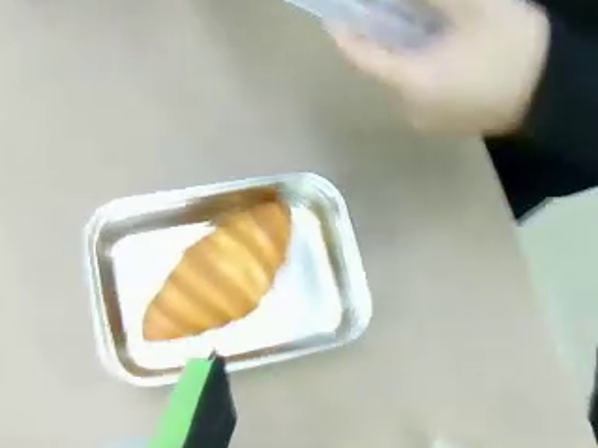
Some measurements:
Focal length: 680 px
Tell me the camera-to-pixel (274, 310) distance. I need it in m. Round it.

0.52

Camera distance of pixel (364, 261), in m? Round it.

0.53

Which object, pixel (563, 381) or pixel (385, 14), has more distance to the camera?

pixel (563, 381)

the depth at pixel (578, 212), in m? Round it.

1.50

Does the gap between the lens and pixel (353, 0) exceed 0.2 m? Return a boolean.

true

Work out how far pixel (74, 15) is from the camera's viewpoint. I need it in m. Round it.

0.55

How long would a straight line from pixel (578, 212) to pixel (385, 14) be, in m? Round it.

1.27

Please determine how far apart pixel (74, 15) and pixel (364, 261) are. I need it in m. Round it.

0.32

